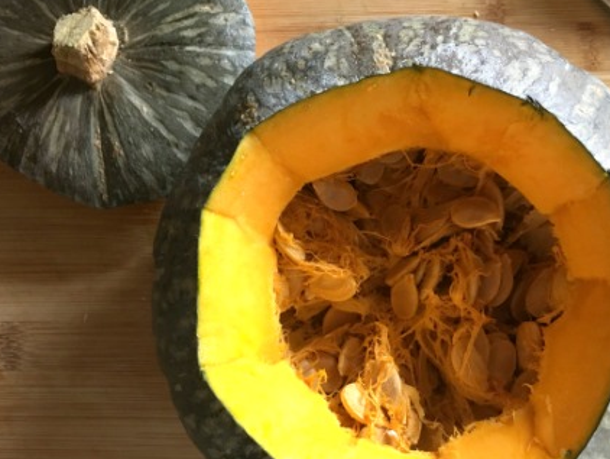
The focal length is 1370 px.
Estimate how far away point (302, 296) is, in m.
0.470
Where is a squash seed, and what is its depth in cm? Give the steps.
Pixel: (502, 361)
Opposite edges: (500, 332), (502, 390)
Apparent span = sqrt((502 - 500)^2 + (390 - 332)^2) = 58 px
Actual span ≈ 2.0 cm
Depth = focal length * actual span / apparent span = 1370 * 2.0 / 58 = 47.2 cm
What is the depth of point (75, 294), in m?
0.527
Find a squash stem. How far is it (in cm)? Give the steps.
Pixel: (86, 45)
Opposite edges: (80, 10), (91, 86)
Apparent span = sqrt((91 - 80)^2 + (86 - 10)^2) = 77 px
Actual span ≈ 2.7 cm
Depth = focal length * actual span / apparent span = 1370 * 2.7 / 77 = 48.0 cm
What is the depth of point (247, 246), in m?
0.433
